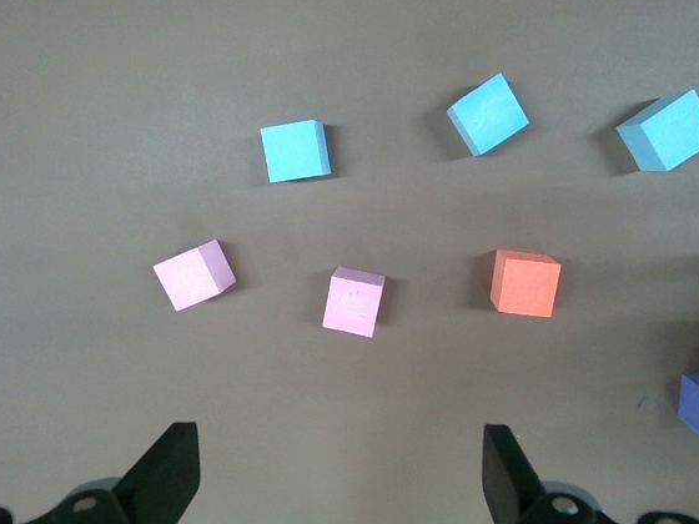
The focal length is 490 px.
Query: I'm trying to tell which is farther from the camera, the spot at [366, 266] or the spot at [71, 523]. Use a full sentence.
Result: Between the spot at [366, 266] and the spot at [71, 523], the object deeper in the scene is the spot at [366, 266].
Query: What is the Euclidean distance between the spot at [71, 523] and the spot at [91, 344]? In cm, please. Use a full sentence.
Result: Measured point to point, the spot at [71, 523] and the spot at [91, 344] are 64.6 centimeters apart.
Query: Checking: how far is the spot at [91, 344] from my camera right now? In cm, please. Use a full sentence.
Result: The camera is separated from the spot at [91, 344] by 67.2 centimeters.
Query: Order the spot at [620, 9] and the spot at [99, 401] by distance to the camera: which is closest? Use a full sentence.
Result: The nearer to the camera, of the spot at [620, 9] and the spot at [99, 401], is the spot at [620, 9].
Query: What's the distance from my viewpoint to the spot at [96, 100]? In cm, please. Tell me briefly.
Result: The camera depth at the spot at [96, 100] is 60.3 centimeters.
